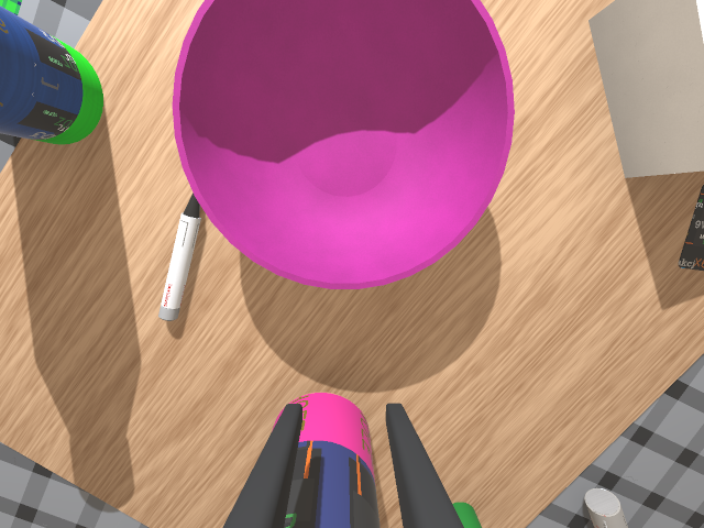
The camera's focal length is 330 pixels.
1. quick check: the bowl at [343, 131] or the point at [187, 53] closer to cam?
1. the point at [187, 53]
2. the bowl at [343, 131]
1. the point at [187, 53]
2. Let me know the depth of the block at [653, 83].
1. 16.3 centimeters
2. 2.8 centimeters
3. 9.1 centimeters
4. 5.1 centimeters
1. 16.3 centimeters
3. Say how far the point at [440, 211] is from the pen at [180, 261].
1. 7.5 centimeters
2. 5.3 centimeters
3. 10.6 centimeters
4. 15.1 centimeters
4. 15.1 centimeters
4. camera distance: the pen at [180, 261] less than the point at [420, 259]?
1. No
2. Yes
1. No
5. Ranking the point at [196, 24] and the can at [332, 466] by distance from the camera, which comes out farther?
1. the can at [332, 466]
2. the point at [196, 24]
1. the can at [332, 466]
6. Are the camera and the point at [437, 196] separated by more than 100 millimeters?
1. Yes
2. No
1. Yes
